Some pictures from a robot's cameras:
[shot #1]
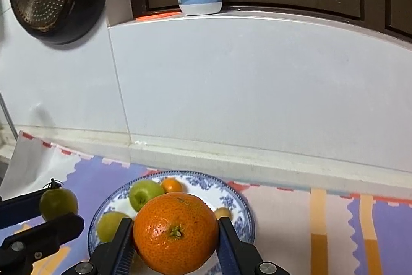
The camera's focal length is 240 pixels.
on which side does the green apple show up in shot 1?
left

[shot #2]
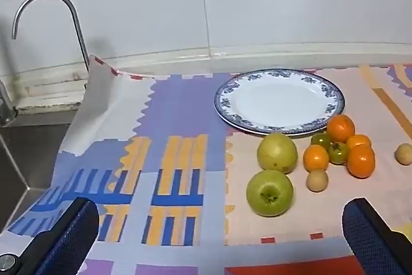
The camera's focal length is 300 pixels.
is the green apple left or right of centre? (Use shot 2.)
right

